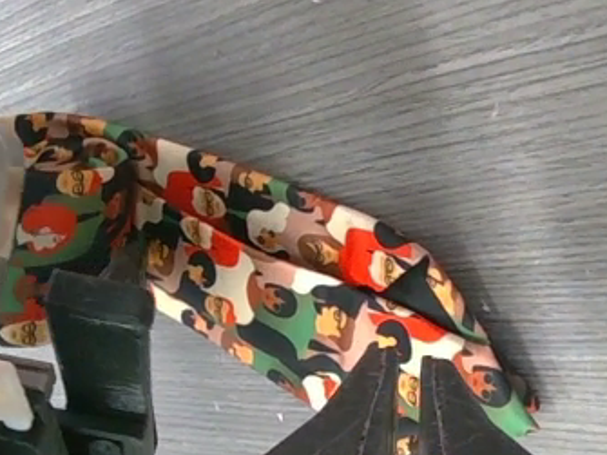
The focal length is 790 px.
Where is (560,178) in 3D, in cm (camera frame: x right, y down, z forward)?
(6.7, -1.3, 19.7)

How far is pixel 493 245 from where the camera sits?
0.705 ft

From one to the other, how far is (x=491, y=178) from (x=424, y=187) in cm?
2.2

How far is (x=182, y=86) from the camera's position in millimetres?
284

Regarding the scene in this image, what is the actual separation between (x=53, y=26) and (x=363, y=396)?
25.3 centimetres

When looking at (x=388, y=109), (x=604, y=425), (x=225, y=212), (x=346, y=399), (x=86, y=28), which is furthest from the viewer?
(x=86, y=28)

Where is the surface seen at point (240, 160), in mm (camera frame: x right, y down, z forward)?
(-20, -22, 274)

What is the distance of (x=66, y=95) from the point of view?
330 mm

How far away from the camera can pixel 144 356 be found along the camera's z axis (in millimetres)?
189

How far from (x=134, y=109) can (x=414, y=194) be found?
12.4cm

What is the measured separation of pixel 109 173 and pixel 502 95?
13.9cm

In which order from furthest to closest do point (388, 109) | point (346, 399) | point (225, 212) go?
point (225, 212), point (388, 109), point (346, 399)

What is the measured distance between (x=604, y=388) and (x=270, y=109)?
5.31 inches

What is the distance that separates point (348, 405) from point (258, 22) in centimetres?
16.8

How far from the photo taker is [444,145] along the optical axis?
0.717 ft

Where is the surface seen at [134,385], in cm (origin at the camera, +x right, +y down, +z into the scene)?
(-4.1, 4.0, 20.1)

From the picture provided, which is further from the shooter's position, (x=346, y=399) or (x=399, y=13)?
(x=399, y=13)

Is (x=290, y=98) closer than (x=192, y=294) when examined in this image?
Yes

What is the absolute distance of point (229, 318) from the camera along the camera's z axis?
0.28m

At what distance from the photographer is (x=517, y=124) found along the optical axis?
0.663ft

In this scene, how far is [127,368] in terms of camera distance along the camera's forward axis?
19.4cm

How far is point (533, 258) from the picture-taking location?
0.681ft
